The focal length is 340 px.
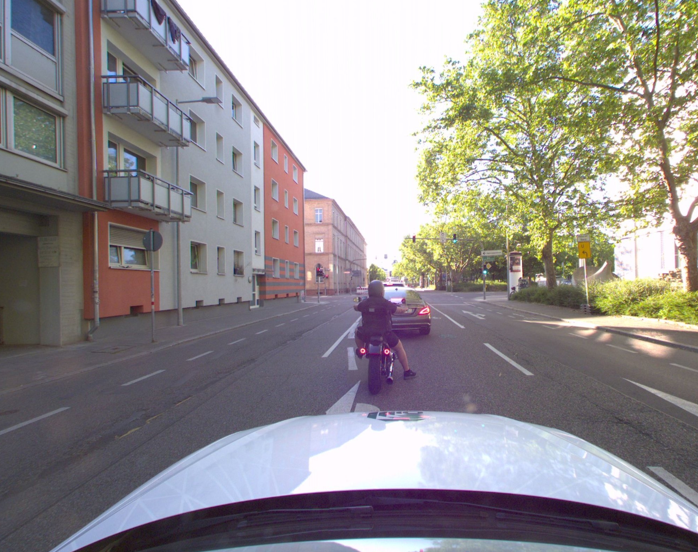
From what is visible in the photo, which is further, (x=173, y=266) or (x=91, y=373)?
(x=173, y=266)

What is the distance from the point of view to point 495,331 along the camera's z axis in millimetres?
10158

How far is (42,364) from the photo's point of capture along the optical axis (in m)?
7.95

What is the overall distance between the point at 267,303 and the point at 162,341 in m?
13.3

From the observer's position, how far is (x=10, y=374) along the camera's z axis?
7.20 meters

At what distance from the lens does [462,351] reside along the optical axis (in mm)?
7299

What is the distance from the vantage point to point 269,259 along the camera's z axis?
78.6 feet

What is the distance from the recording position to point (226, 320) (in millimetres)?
16099

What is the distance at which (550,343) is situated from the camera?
7.91 meters

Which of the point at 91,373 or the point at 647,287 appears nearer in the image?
the point at 91,373

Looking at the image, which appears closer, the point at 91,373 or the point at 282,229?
the point at 91,373

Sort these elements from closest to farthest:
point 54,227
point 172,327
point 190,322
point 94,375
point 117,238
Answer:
point 94,375 → point 54,227 → point 117,238 → point 172,327 → point 190,322

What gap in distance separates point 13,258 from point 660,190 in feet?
71.2

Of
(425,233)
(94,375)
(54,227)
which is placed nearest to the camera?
(94,375)

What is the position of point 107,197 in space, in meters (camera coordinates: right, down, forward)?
(-6.93, -2.25, 10.98)

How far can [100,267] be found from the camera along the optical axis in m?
10.9

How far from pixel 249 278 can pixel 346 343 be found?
513 inches

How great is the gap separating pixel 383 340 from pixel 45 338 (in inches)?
381

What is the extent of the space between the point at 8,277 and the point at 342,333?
29.4 ft

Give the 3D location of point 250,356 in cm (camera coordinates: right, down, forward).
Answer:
(-218, 180, 809)

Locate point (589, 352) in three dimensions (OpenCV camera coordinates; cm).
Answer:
(521, 163, 675)

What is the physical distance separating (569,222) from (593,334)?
12599 millimetres

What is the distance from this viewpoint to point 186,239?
14.9 meters
